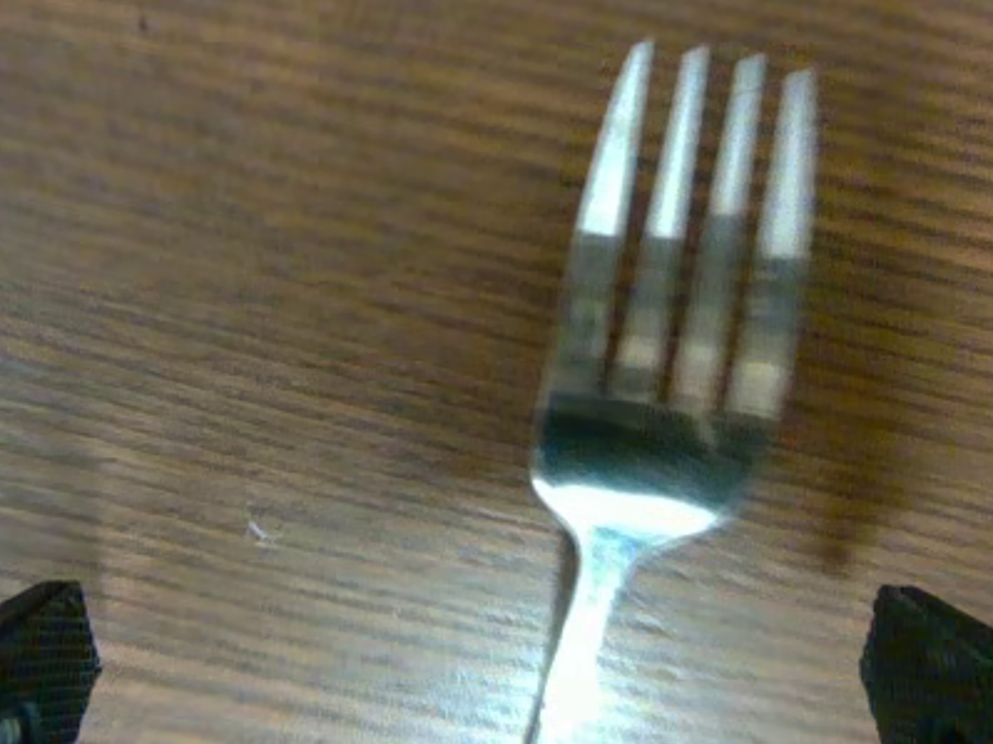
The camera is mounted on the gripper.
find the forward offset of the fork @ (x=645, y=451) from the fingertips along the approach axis Around 1.4 centimeters to go.
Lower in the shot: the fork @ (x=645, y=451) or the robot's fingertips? The robot's fingertips are lower in the shot.
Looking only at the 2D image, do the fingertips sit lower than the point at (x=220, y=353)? Yes.
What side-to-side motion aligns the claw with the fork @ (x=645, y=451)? Best guess: 2.2 centimeters right.
